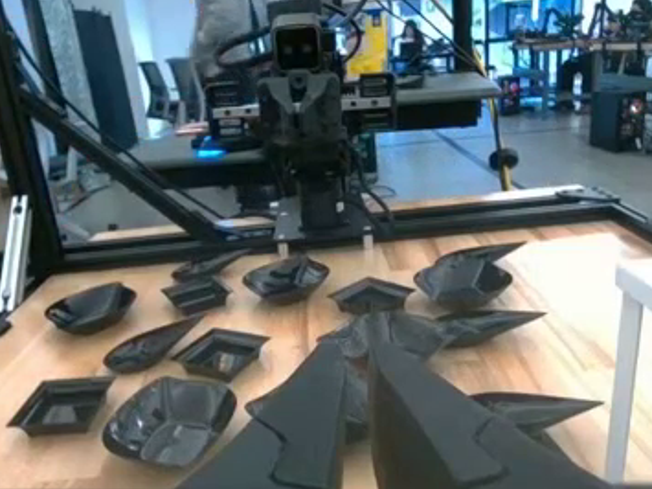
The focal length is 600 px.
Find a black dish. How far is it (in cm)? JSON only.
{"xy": [89, 309], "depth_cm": 60.5}
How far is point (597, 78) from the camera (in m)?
4.62
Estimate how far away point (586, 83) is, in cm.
482.0
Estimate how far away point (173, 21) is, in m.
4.35
